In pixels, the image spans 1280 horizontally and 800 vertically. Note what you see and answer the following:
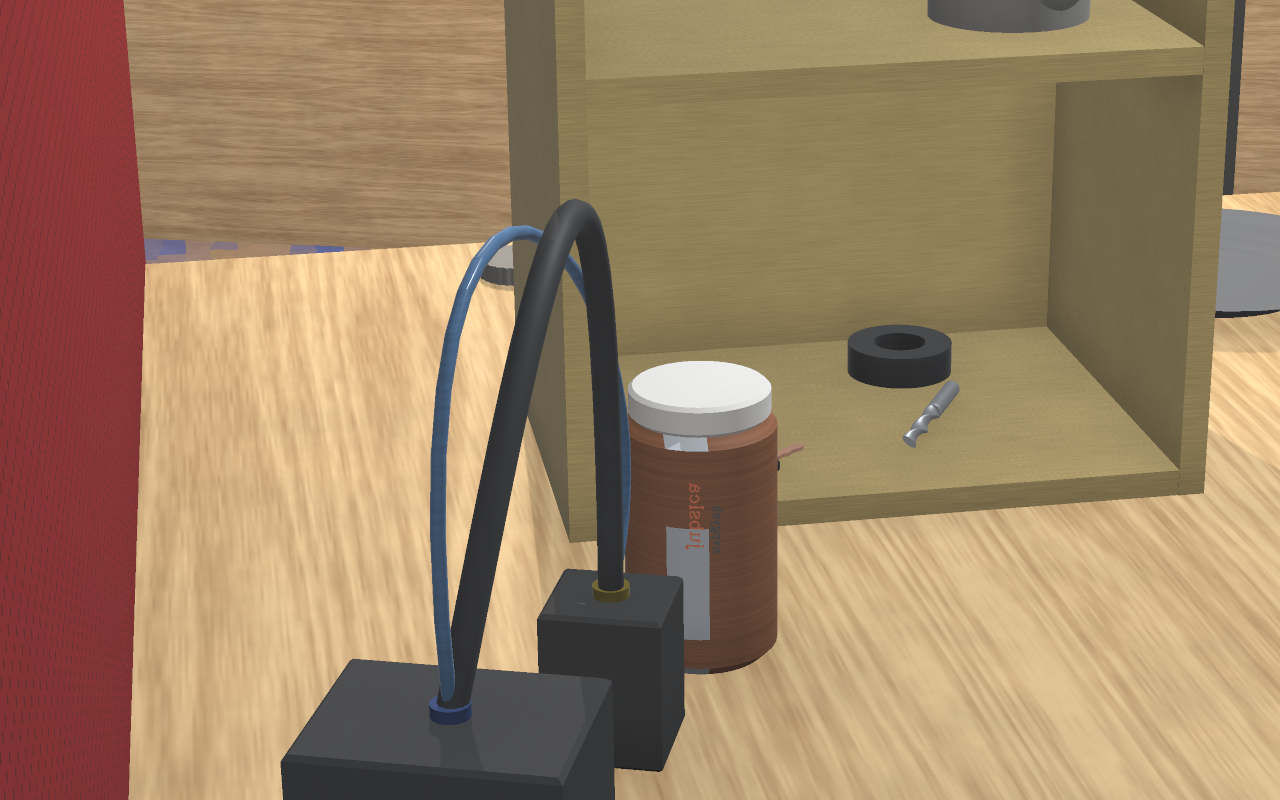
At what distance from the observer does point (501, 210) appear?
13.429ft

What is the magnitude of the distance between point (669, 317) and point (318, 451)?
245 millimetres

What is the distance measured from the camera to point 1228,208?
2.014m

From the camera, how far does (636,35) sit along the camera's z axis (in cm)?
145.3

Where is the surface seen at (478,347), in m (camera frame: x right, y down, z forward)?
(-0.106, -0.034, 1.748)

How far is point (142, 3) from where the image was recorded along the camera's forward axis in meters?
4.080

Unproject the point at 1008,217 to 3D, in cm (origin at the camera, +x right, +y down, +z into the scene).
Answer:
(23.3, -11.5, 169.3)

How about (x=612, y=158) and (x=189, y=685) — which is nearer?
(x=189, y=685)

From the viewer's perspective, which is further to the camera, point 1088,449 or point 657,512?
point 1088,449

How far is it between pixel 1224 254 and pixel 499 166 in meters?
2.276

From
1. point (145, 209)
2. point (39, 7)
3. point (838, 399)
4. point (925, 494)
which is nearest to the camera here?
point (39, 7)

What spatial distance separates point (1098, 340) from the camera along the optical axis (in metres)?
1.619

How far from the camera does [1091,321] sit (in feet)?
5.348

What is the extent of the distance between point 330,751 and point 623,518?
1.031ft

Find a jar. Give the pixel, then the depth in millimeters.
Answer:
[708, 504], 1260 millimeters

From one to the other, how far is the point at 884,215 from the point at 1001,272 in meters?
0.088

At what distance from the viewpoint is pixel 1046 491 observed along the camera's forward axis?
148.4 centimetres

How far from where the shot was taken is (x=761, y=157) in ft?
5.425
